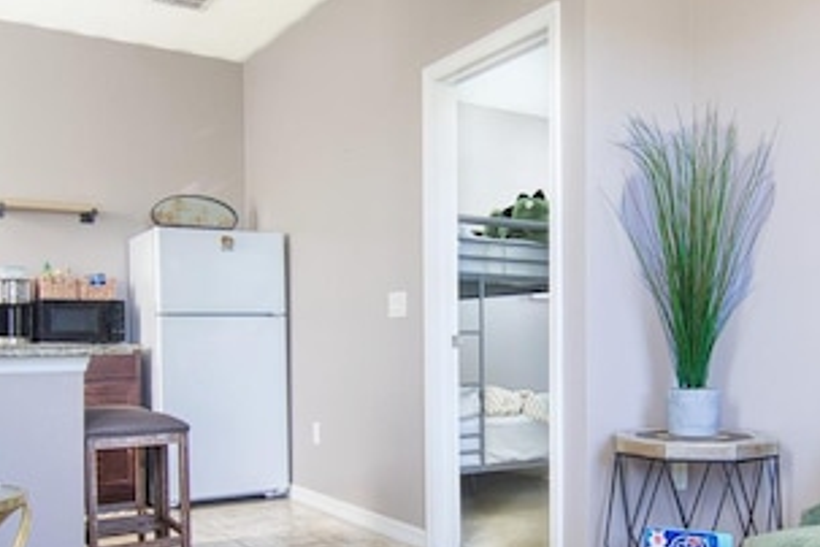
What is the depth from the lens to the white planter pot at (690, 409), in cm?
283.0
